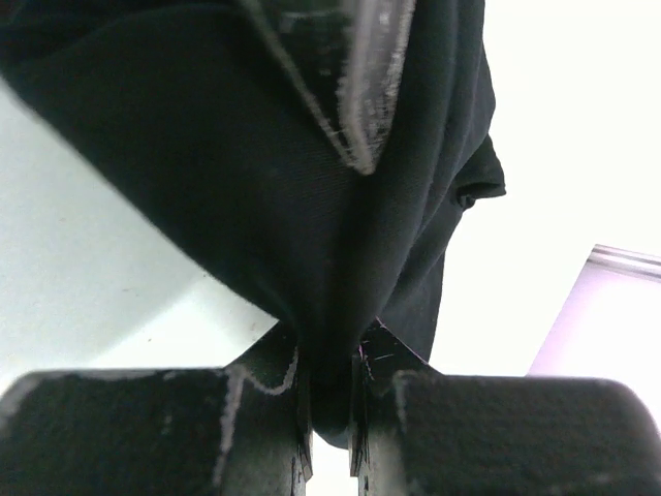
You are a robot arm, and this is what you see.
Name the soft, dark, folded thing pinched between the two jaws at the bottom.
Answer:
a piece of black fabric
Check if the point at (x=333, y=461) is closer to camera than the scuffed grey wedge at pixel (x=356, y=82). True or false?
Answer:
False
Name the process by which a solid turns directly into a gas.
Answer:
sublimation
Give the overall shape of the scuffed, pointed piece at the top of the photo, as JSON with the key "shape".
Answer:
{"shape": "wedge"}
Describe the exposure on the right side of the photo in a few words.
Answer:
very bright and overexposed
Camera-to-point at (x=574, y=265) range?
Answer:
23.6 inches
